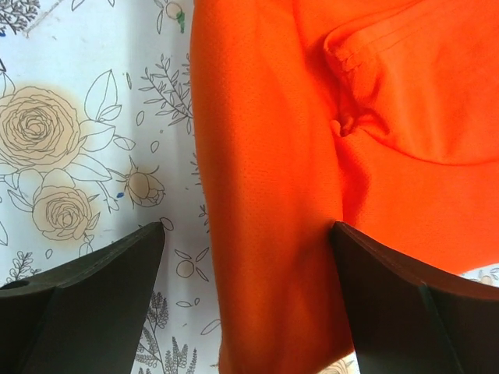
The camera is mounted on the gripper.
Identify whether the orange cloth located at x=351, y=111 is left or right of the gripper in the image. Return JSON. -> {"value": "right"}
How much more forward travel do the fingers need to be level with the orange cloth located at x=351, y=111 (inches)? Return JSON. -> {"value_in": 2.0}
